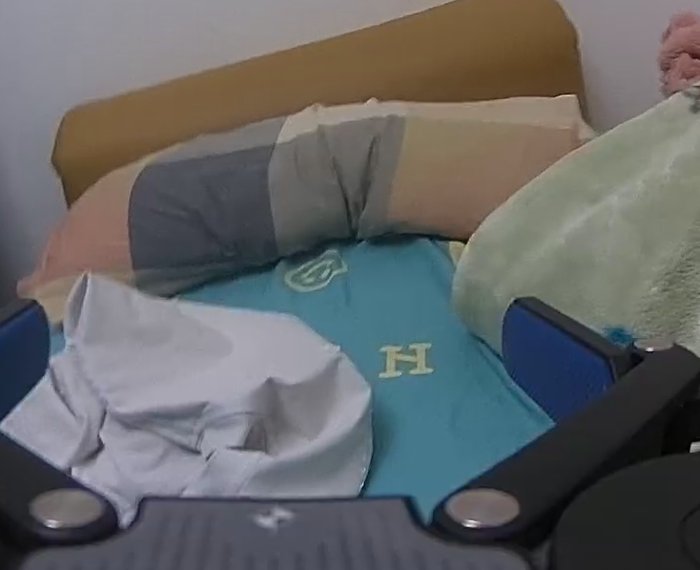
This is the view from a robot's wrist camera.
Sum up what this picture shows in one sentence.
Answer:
A gripper reaches over a bed where soft furnishings and a crumpled piece of fabric are laid out.
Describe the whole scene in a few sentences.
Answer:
A gripper with dark arms and blue pads is held over a bed with a teal sheet. A crumpled white cloth lies on the left, and a long colour-block pillow rests against a tan headboard. A pale green fuzzy blanket or cushion sits on the right, with a bit of something pink and fluffy above it.
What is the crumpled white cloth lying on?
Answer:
The teal bed sheet
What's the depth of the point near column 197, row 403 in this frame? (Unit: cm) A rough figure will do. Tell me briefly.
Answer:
Looks like 44 cm.
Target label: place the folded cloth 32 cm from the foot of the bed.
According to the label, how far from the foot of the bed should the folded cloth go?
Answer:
The label says it should go 32 cm from the foot of the bed.
